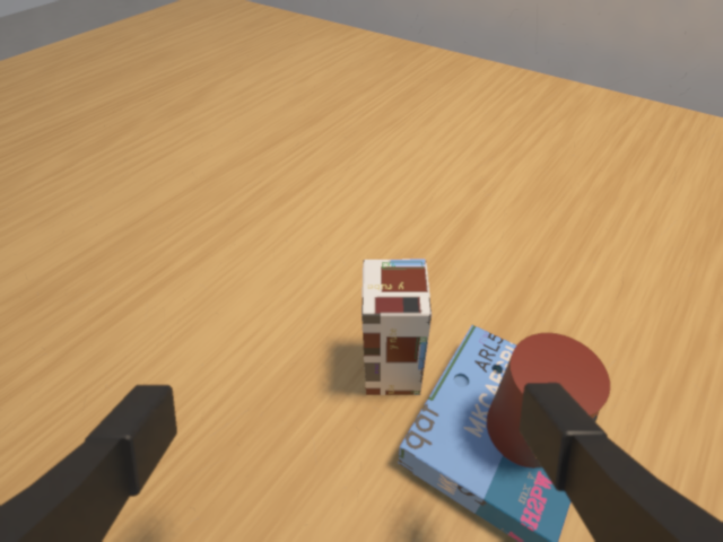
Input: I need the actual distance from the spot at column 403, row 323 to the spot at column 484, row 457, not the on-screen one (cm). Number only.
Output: 7.4
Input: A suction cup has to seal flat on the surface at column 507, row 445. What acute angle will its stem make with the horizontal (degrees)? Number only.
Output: 0
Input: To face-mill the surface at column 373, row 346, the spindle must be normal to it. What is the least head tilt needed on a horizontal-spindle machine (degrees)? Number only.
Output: 0
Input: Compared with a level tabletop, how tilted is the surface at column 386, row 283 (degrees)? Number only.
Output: 0
